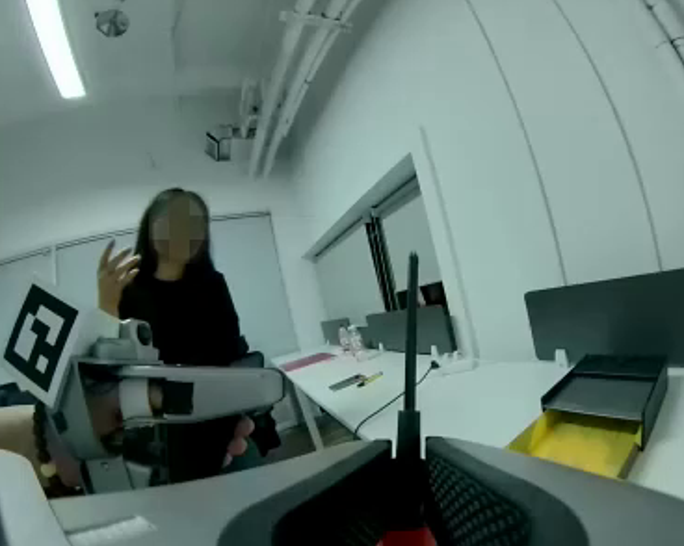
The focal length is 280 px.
**Question:** Give the depth of the spot at pixel x=426, y=429 relative to the camera. Answer in a sentence.
**Answer:** The distance between the camera and the spot at pixel x=426, y=429 comes out to 0.60 m.

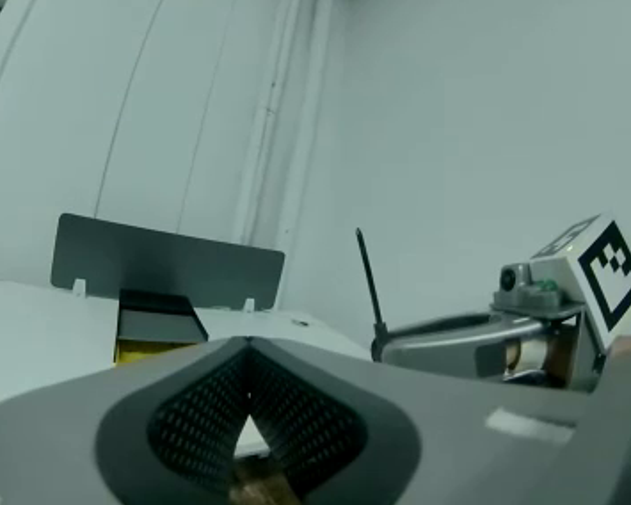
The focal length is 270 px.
**Question:** Give the depth of the spot at pixel x=98, y=226 relative to the camera. Answer in a sentence.
**Answer:** The distance between the camera and the spot at pixel x=98, y=226 comes out to 0.63 m.

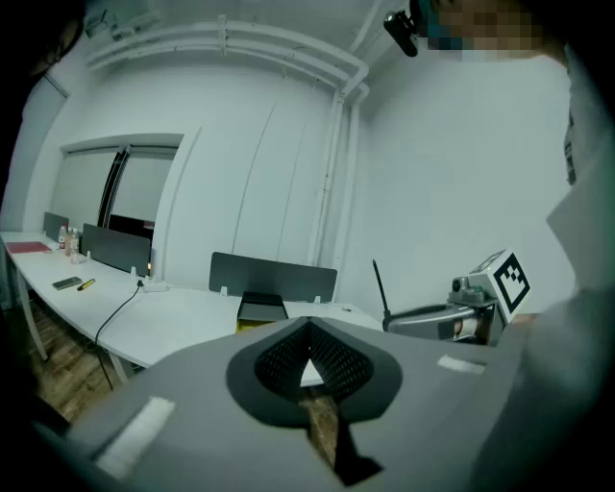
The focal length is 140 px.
**Question:** Give the depth of the spot at pixel x=417, y=247 relative to the camera. Answer in a sentence.
**Answer:** The distance between the camera and the spot at pixel x=417, y=247 comes out to 0.71 m.

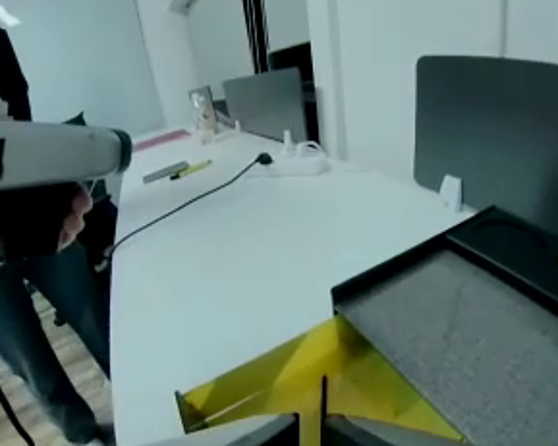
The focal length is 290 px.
**Question:** Give the depth of the spot at pixel x=255, y=325 relative to the camera. Answer in a sentence.
**Answer:** The distance between the camera and the spot at pixel x=255, y=325 comes out to 0.32 m.

